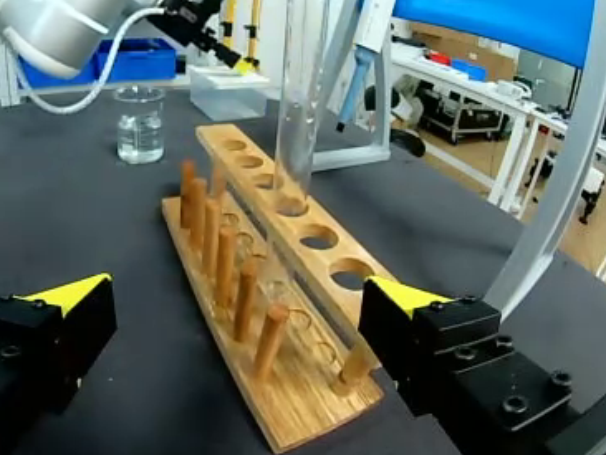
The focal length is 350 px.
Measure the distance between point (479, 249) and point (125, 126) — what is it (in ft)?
1.378

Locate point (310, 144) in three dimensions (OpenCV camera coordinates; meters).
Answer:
(0.004, -0.044, 0.182)

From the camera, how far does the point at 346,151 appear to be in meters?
0.471

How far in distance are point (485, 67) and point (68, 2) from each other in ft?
10.966

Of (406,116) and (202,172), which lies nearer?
(202,172)

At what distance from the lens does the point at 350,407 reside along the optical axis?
17.7cm

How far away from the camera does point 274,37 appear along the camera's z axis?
2.317 metres

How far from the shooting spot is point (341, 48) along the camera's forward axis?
35.8cm

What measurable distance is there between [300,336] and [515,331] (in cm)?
18.8

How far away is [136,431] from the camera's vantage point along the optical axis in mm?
152

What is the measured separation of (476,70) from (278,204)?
212.1 cm

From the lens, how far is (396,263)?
12.21 inches

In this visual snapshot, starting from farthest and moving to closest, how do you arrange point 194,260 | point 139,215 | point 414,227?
point 414,227 > point 139,215 > point 194,260

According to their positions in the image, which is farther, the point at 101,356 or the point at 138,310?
the point at 138,310

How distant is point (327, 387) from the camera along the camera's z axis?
0.186 m

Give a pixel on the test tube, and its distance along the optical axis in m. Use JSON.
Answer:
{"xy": [300, 70], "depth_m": 0.159}

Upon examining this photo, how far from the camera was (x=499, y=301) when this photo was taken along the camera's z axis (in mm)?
233

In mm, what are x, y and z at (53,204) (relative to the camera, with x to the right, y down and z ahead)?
(-245, -13, 284)
